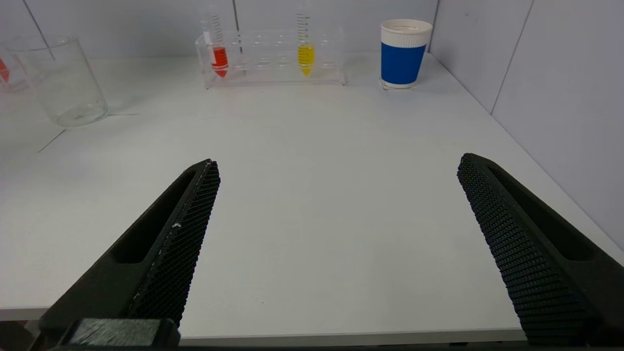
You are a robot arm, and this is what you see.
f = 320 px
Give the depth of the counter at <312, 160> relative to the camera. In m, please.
0.365 m
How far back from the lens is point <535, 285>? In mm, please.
80 mm
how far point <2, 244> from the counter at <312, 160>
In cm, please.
29.4 cm
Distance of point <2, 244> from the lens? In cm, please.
27.4 cm
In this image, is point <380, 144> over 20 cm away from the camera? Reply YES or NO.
YES
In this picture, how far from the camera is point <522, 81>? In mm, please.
381 mm
